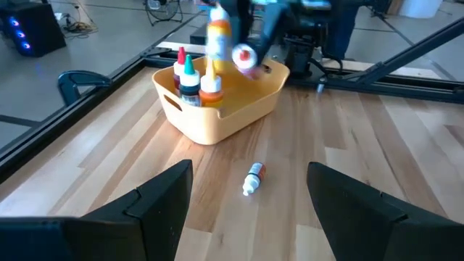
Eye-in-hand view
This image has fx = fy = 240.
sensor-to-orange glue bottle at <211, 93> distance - 34 cm
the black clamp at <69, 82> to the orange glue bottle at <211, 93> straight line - 30 cm
